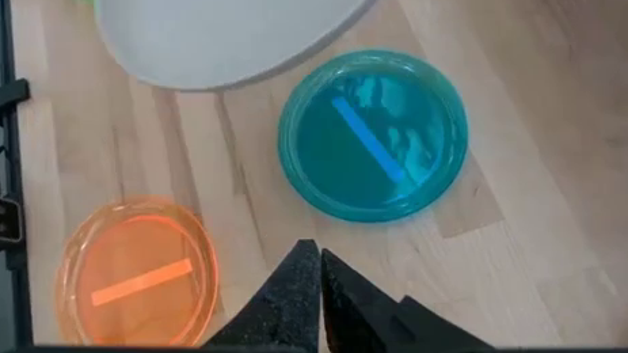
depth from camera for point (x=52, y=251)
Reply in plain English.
The camera is 398 mm from point (x=52, y=251).
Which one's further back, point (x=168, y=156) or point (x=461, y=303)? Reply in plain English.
Point (x=168, y=156), I'd say.
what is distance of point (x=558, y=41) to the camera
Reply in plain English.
Approximately 386 mm.
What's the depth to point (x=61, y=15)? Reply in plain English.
Estimated at 487 mm.
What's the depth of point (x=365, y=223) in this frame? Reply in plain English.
Its depth is about 363 mm.
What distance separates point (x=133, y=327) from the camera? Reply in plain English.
That's 365 mm.
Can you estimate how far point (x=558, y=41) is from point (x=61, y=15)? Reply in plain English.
Roughly 515 mm.
